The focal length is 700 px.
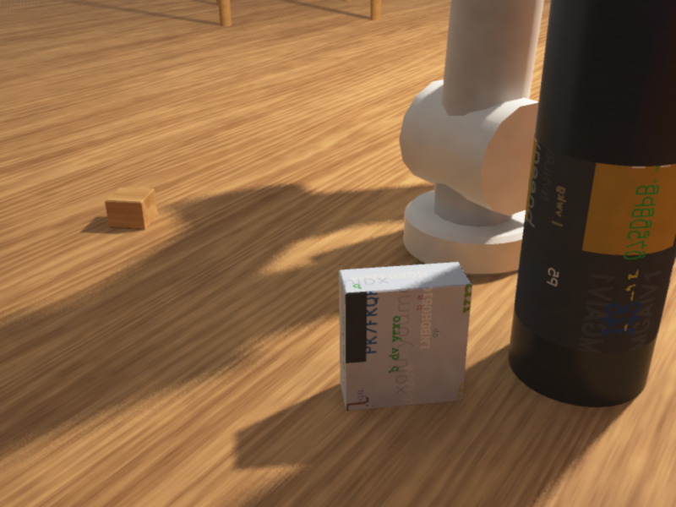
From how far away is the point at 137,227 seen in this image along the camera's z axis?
666 millimetres

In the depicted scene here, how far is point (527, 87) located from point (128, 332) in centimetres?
35.4

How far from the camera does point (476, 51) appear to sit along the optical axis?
52.5cm

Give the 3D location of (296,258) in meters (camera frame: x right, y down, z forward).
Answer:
(-0.036, 0.004, 0.611)

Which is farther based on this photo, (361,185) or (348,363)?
(361,185)

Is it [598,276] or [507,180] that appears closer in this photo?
[598,276]

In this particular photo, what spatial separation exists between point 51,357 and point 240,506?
0.651 ft

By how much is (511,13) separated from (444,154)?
0.375ft

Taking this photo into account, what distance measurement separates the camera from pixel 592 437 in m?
0.406

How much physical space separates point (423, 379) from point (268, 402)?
97mm

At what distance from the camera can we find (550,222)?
15.60 inches

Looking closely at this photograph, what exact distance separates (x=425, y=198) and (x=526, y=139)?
0.123 meters

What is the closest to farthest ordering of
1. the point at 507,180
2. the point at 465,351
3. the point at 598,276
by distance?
the point at 598,276 → the point at 465,351 → the point at 507,180

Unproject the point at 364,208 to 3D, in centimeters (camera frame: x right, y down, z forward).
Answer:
(2.7, -4.5, 70.8)

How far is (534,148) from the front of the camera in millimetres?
405

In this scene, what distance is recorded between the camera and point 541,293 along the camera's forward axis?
41.7 cm

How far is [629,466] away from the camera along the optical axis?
1.263 feet

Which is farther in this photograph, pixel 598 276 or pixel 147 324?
pixel 147 324

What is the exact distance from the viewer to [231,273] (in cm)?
58.8

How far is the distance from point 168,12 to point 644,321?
1.824 meters

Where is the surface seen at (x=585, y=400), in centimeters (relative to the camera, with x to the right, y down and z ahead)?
(15.0, 8.9, 42.7)

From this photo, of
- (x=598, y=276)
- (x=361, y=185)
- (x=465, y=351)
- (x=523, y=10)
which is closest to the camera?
(x=598, y=276)

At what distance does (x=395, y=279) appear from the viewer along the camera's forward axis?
40.4 cm
